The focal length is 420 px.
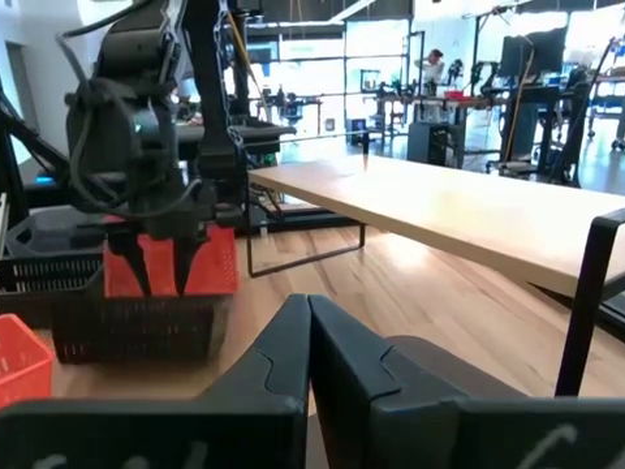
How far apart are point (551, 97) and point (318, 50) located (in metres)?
2.035

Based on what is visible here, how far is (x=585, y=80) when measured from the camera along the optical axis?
3.653 m

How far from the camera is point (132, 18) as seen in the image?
0.387m

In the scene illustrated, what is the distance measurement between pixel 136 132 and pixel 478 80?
14.263 feet

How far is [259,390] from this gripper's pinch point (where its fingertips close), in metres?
0.051

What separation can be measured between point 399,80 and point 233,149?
3897 millimetres

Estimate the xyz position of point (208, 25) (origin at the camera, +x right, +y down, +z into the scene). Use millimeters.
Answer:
(-149, -299, 589)

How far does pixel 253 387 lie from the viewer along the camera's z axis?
0.059 m

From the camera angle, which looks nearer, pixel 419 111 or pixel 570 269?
pixel 570 269

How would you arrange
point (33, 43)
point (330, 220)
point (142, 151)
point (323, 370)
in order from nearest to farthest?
point (323, 370)
point (142, 151)
point (330, 220)
point (33, 43)

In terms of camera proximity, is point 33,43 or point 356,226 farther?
point 33,43

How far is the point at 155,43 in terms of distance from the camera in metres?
0.366

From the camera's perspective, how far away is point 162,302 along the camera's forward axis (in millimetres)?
389

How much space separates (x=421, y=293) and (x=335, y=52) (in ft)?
12.944

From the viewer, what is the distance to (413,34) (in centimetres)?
410.6

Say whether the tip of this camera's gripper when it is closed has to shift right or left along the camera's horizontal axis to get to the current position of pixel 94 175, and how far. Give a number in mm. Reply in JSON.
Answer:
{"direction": "left", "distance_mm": 181}

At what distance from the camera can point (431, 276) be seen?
58.3cm

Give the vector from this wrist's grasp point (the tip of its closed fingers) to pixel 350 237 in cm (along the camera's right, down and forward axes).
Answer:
(6.4, -1.3, 62.2)

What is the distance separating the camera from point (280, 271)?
59.7 cm

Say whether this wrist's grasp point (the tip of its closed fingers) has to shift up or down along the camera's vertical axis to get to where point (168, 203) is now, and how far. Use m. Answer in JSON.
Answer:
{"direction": "up", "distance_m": 0.047}

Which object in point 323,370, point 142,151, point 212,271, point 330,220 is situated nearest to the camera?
point 323,370

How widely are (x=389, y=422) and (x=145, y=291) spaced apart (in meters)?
0.432

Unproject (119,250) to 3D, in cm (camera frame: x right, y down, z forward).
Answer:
(-19.5, 1.6, 40.6)

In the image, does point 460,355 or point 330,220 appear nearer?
point 460,355

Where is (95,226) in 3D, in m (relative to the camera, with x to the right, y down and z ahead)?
(-0.352, -0.014, 0.651)

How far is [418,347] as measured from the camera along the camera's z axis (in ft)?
0.935

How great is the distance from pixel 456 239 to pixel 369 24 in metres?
4.269
